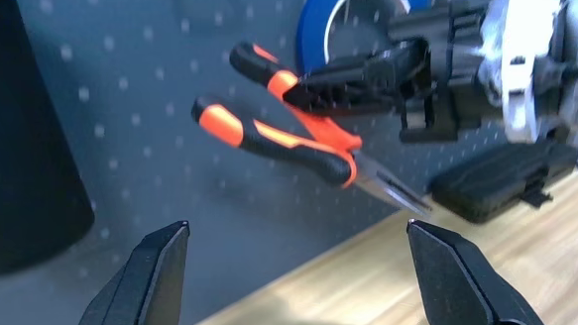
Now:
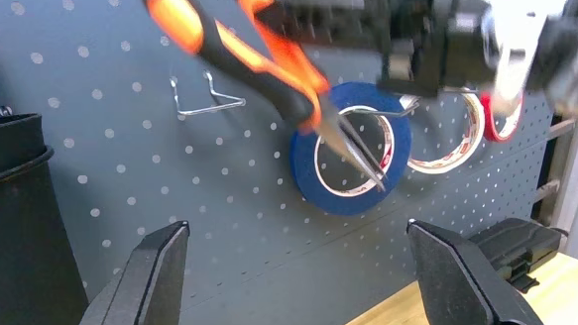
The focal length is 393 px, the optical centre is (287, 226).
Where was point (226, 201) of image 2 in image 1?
[230, 90]
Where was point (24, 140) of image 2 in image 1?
out of view
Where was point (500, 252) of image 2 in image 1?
[514, 166]
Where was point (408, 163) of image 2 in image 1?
hidden
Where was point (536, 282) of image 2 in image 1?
[549, 198]
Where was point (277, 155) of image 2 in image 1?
[284, 39]
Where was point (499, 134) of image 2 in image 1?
hidden
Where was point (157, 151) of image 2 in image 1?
[151, 22]
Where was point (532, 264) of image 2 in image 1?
[547, 179]
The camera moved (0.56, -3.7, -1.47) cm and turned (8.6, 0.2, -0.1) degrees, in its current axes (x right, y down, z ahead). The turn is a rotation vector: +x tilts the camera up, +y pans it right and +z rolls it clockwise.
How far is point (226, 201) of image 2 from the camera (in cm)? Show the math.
Match in image 1: (230, 90)
Lens distortion: small
Corrected for the turn = (230, 90) rotated by (-8.6, -0.2, 0.1) degrees = (231, 153)
Shift in y = 153 - 201 = -48 px
Pixels from centre = 153 - 226 = -73 px
Depth = (focal length * move down - pixels from centre * move ahead) / shift = (393 * (-3.7) - (-73) * (-1.47)) / (-48) = (-1454.1 - 107.31) / (-48) = -1561.41 / (-48) = 32.5 cm
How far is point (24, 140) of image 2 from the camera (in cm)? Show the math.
Match in image 1: out of view, so can't triangulate
Estimated depth ≈ 15.3 cm
